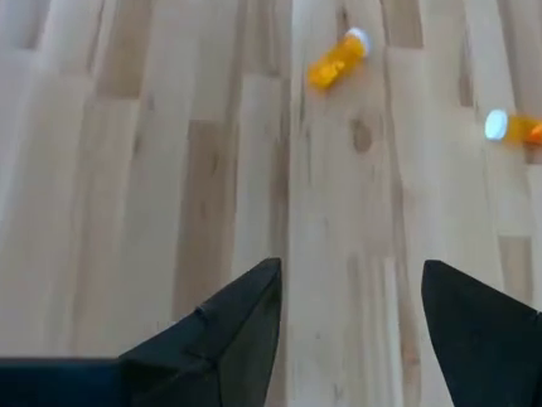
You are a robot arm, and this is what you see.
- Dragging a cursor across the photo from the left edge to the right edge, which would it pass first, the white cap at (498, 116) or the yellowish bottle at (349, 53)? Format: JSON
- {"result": "the yellowish bottle"}
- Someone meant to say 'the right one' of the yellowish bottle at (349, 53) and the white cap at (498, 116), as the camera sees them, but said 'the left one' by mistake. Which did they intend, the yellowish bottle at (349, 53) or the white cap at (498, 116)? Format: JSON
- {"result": "the white cap"}
